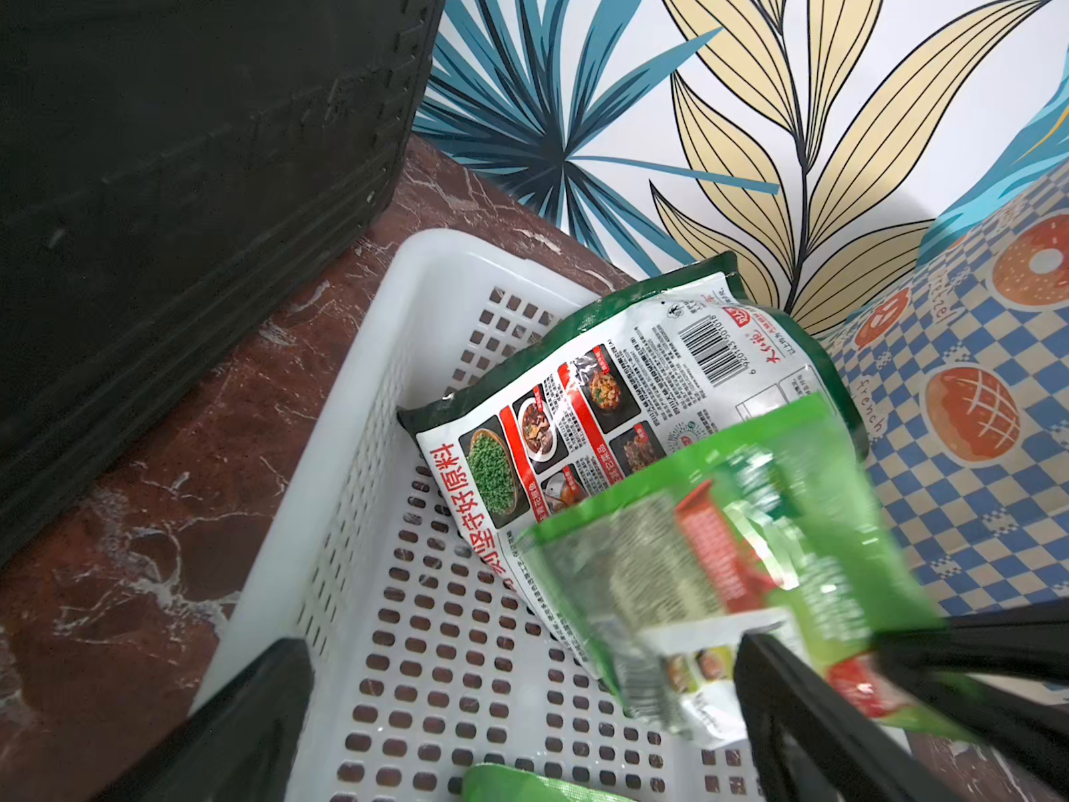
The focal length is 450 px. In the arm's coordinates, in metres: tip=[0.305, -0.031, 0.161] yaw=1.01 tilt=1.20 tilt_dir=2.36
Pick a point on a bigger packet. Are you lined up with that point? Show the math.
Bigger packet: at (610, 409)
Where the gripper would land if lowered vertically: (358, 718)
Error right in the picture ≈ 0.085 m
Error up in the picture ≈ 0.129 m
Picture right, in the arm's axes = (cos(yaw), sin(yaw)) = (cos(1.01), sin(1.01)) = (0.532, 0.847)
Picture up, in the arm's axes = (-sin(yaw), cos(yaw)) = (-0.847, 0.532)
Move = error right × picture right + error up × picture up = 0.085 × (0.532, 0.847) + 0.129 × (-0.847, 0.532) = (-0.064, 0.141) m
Goal = tip + move = (0.305, -0.031) + (-0.064, 0.141) = (0.241, 0.110) m
Length of the move = √((-0.064)² + 0.141²) = 0.155 m
Lined up (within 0.02 m)? 0.155 ≥ 0.02, so no
